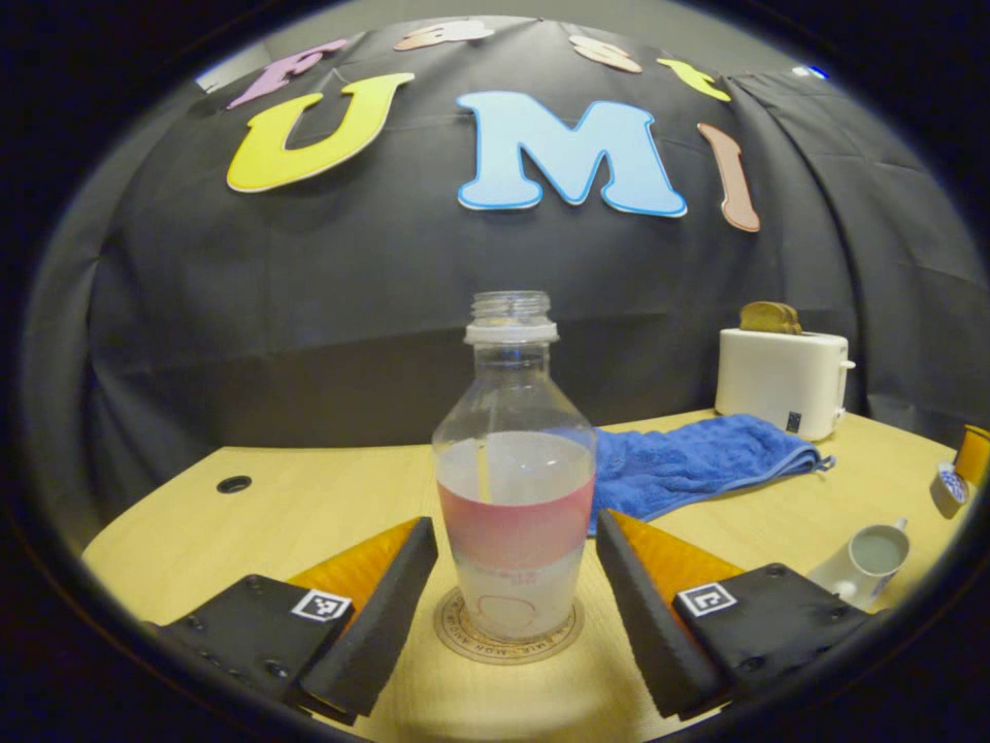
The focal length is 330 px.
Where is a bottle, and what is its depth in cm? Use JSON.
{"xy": [514, 437], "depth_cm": 10.0}
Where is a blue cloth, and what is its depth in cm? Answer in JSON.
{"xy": [660, 471], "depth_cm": 30.9}
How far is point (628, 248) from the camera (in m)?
0.45
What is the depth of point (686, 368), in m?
0.52
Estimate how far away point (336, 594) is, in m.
0.07
